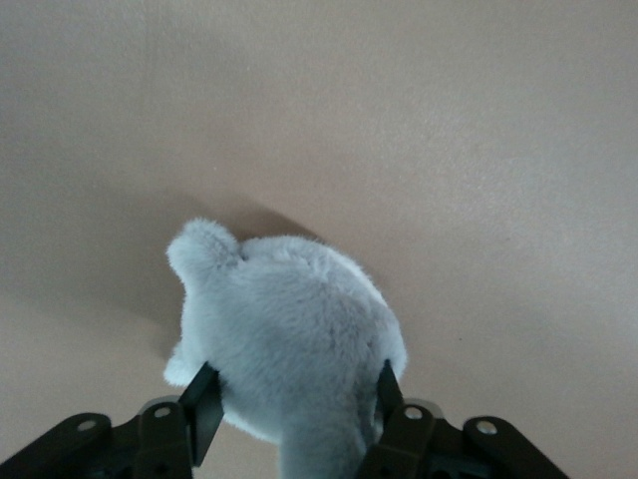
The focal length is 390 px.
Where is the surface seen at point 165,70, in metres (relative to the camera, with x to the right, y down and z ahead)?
(-0.062, -0.069, 0.153)

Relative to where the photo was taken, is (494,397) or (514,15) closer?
(514,15)

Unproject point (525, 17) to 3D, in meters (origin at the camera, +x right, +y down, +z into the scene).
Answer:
(0.083, -0.092, 0.155)

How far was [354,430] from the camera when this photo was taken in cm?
12.4

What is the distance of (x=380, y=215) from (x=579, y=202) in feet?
0.31

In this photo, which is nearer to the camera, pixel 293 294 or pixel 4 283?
pixel 293 294

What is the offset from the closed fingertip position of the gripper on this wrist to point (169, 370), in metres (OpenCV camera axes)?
(-0.063, -0.001, 0.022)

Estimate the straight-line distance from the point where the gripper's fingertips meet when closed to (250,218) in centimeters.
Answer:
7.7

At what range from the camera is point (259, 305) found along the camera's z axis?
142 mm

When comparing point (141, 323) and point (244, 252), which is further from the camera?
point (141, 323)

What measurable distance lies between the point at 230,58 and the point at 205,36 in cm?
1.2

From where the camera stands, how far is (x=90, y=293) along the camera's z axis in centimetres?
17.9

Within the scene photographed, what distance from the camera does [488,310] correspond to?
7.69 inches

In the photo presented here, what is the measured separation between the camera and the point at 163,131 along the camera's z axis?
0.16 meters

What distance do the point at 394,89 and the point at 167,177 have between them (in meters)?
0.10

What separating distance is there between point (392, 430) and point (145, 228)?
0.13m

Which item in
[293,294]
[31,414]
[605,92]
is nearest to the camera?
[293,294]

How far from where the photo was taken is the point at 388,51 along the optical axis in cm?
15.6

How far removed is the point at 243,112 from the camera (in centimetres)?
15.9

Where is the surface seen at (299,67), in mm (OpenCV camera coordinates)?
(-9, -71, 156)

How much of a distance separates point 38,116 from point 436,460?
0.620ft

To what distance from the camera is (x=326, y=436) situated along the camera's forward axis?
0.12m

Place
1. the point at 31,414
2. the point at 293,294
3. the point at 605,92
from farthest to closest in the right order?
the point at 31,414, the point at 605,92, the point at 293,294

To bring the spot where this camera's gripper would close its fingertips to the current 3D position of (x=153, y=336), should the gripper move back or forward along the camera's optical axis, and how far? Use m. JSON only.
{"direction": "forward", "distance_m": 0.024}

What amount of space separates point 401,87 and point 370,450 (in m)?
0.14

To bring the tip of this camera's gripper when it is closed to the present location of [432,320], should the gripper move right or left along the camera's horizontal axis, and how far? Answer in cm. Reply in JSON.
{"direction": "right", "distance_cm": 6.6}

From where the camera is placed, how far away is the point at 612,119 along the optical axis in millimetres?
170
